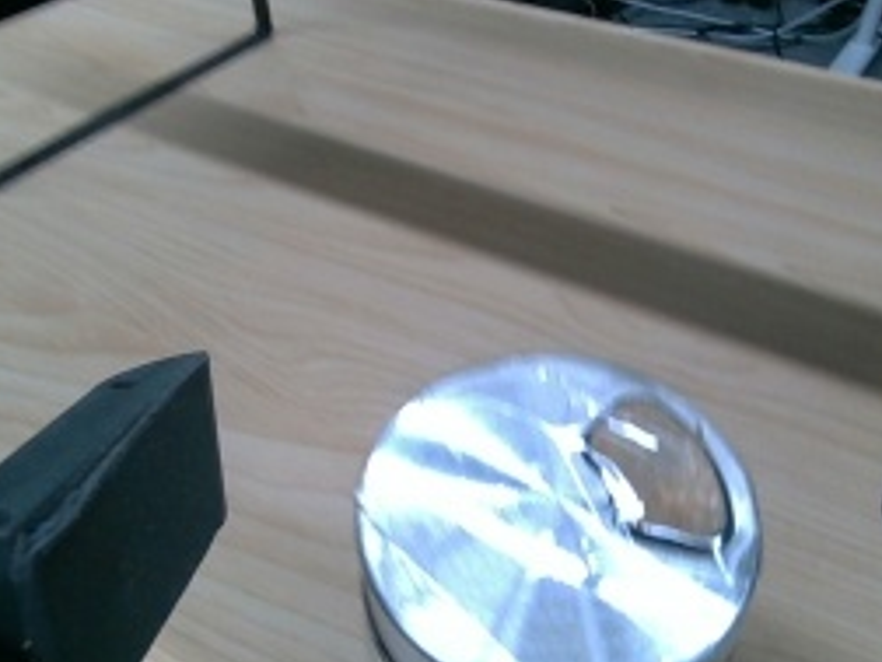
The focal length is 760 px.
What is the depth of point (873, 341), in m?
0.266
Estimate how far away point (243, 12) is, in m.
0.492
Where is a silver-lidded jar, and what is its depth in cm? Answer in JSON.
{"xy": [554, 555], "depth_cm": 9.4}
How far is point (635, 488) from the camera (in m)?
0.099
